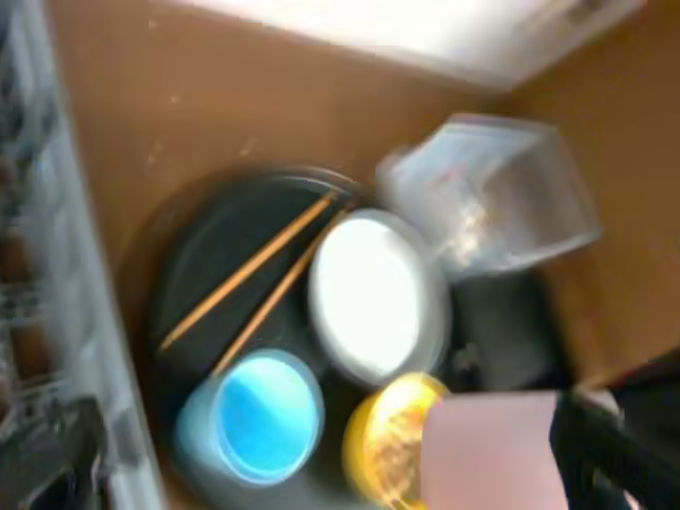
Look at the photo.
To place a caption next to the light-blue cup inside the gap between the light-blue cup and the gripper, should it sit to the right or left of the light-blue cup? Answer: right
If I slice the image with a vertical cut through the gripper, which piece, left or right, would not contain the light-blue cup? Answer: right
